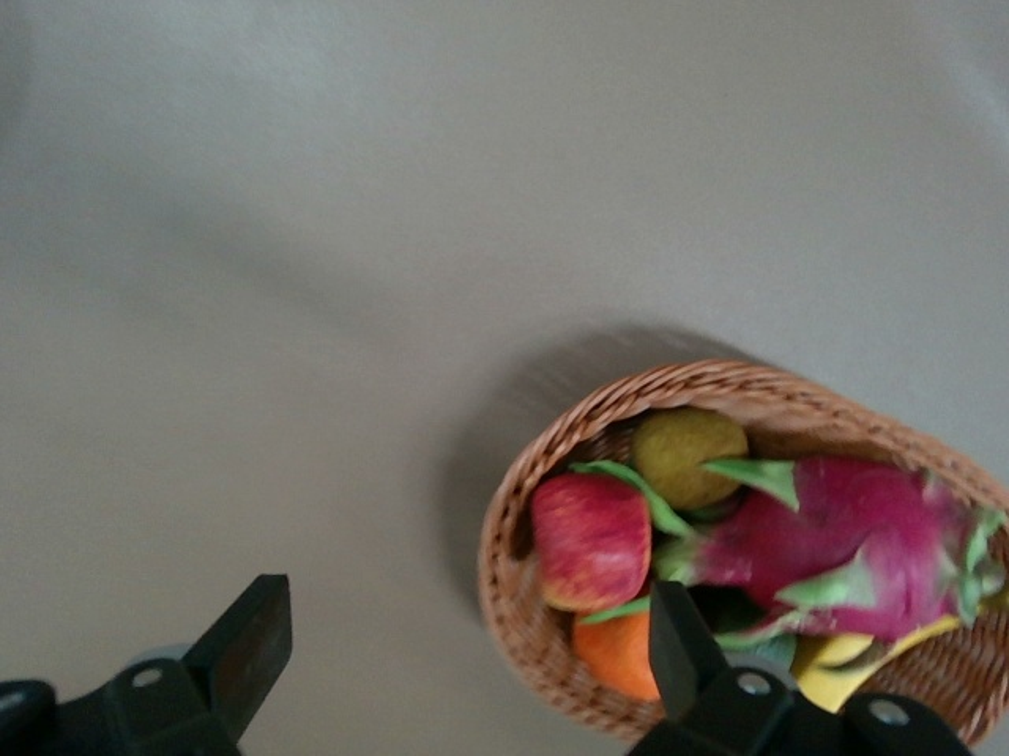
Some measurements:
<question>Would you say the brownish-yellow fruit seen at [678, 440] is narrower than 0.1 m?
A: No
B: Yes</question>
<answer>B</answer>
<question>If the dragon fruit leaf seen at [773, 476] marks the destination, how far should the brownish-yellow fruit seen at [678, 440] travel left/right, up/down and forward/back as the camera sees it?
A: left 0.047 m / down 0.018 m / back 0.011 m
B: right 0.047 m / down 0.018 m / back 0.011 m</question>
<answer>B</answer>
<question>From the wicker basket seen at [790, 416], in which camera directions and by how much does the dragon fruit leaf seen at [773, 476] lie? Left/right, up/down, forward/back please.
A: left 0.017 m / down 0.031 m / back 0.018 m
B: left 0.017 m / up 0.031 m / back 0.018 m</question>
<answer>A</answer>
